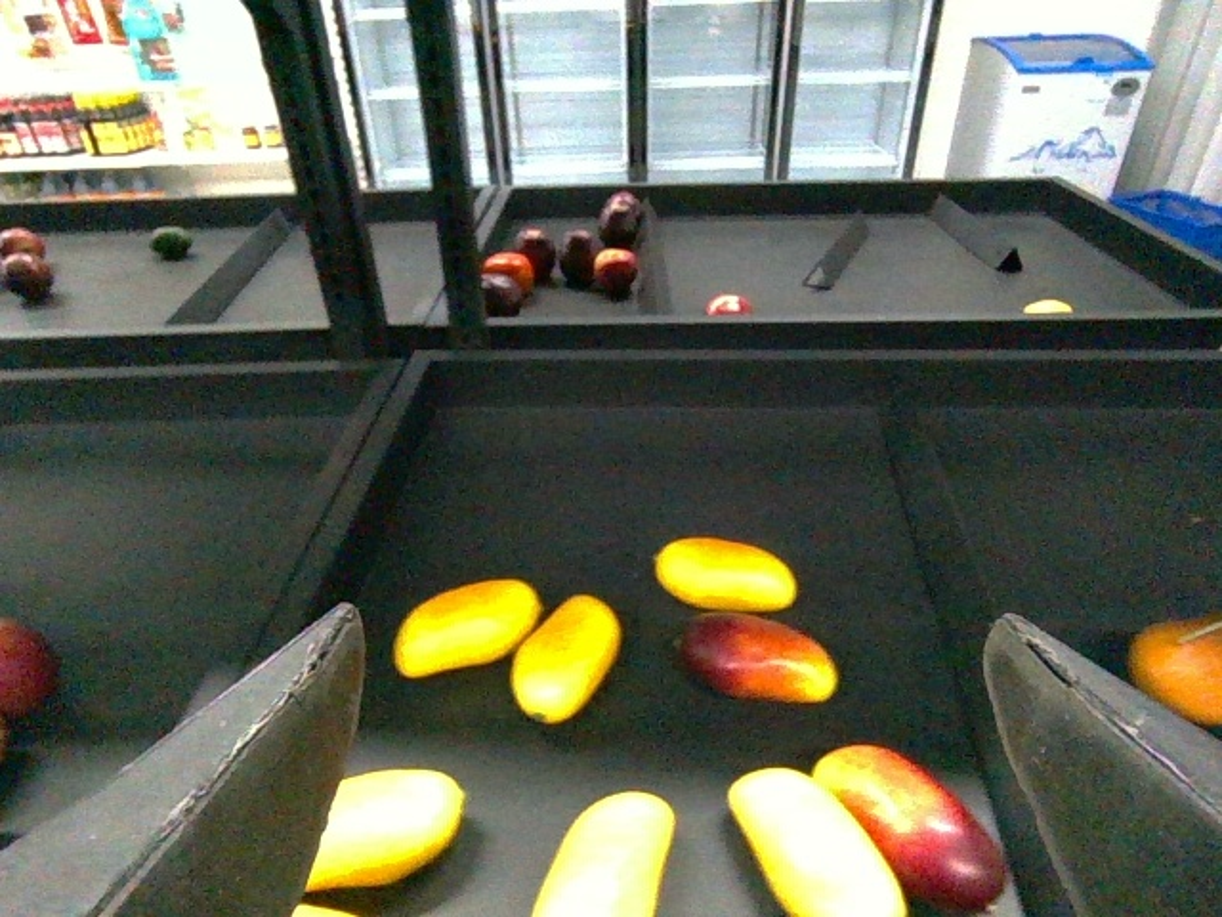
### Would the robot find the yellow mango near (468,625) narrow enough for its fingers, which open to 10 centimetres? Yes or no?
yes

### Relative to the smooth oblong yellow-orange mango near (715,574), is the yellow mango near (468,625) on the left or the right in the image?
left

